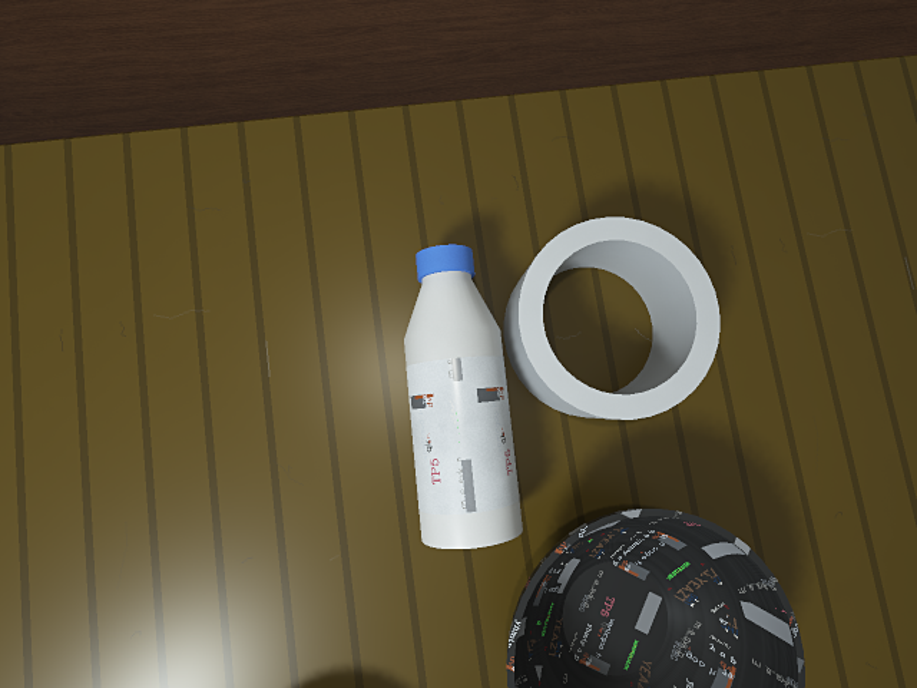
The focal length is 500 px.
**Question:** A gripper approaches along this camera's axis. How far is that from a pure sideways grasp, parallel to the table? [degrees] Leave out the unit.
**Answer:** 82

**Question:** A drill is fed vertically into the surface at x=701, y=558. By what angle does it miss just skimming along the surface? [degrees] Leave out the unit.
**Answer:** 36

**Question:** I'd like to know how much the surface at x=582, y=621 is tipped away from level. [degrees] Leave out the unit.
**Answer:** 0

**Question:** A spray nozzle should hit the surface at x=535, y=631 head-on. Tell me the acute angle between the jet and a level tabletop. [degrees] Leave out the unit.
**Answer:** 40

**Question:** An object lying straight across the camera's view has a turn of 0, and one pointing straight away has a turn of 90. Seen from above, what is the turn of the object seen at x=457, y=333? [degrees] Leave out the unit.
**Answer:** 84

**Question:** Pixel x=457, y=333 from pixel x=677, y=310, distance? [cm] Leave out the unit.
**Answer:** 12

